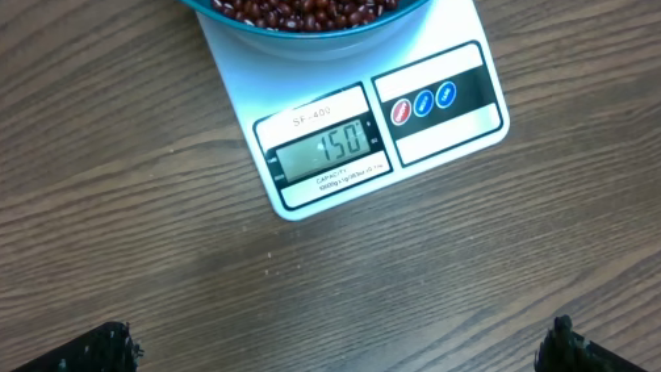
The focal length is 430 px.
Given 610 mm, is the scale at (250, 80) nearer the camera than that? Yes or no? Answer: Yes
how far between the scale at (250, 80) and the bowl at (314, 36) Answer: roughly 80 mm
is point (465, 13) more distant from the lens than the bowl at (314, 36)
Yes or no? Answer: Yes
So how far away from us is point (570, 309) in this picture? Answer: Around 273 mm.
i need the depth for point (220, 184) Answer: The depth is 266 mm.
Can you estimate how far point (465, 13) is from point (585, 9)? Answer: Somewhere around 92 mm.
